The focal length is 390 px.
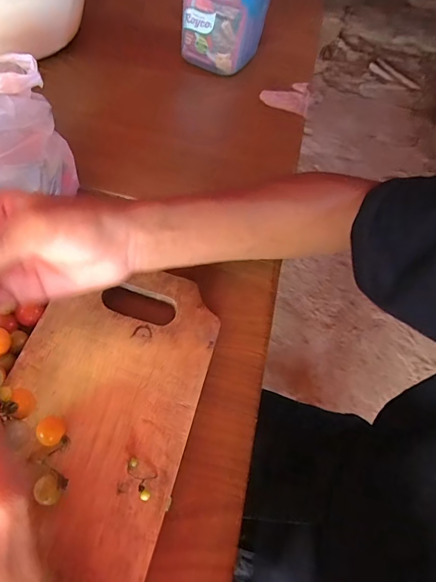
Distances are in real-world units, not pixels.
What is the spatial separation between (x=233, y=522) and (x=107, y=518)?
8.3 cm

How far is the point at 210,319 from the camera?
0.309 metres

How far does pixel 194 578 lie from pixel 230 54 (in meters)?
0.520

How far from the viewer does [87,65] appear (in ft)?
1.581

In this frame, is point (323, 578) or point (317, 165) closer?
point (323, 578)

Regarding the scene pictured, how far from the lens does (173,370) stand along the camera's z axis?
28.3 centimetres

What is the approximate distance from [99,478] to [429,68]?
246.8cm

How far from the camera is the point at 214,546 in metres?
0.248

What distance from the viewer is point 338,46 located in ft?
6.799

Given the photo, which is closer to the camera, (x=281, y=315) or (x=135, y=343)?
(x=135, y=343)

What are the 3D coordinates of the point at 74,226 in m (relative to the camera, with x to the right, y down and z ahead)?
(-0.083, -0.036, 0.209)

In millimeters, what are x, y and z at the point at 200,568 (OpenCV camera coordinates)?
(-13, 172, 240)

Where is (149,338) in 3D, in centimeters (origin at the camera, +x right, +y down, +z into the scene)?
(-5.5, 3.7, 29.3)

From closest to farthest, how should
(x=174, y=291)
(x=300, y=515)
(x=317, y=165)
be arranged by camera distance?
(x=174, y=291)
(x=300, y=515)
(x=317, y=165)

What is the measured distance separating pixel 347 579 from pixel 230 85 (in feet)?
1.712

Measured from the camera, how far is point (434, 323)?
1.055 ft

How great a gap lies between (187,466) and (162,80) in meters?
0.437

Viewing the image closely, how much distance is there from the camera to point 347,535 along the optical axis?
0.347 m

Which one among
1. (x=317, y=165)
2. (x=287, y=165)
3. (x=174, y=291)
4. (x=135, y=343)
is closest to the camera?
(x=135, y=343)

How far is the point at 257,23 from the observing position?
0.470 meters

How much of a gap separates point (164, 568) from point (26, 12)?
0.518m

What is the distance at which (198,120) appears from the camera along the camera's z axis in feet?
1.463

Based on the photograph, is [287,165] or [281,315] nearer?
[287,165]
